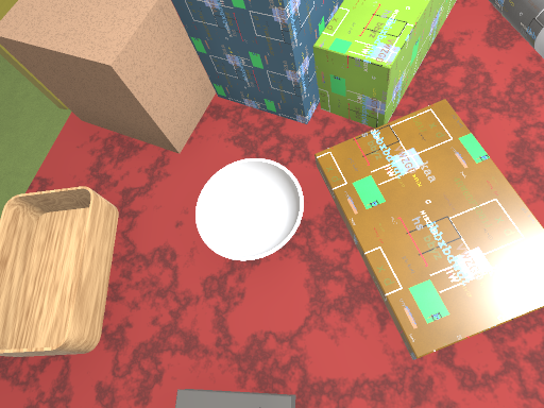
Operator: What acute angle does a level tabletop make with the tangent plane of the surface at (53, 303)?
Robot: 0°.
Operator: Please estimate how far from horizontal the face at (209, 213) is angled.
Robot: 49°.
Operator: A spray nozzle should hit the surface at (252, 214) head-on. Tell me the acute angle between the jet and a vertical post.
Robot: 0°.
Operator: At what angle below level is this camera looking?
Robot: 63°.
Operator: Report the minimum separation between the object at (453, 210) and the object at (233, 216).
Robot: 2.2 centimetres.
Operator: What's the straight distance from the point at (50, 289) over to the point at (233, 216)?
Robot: 17.6 centimetres.
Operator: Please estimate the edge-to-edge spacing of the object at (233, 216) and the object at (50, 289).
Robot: 8.6 centimetres.
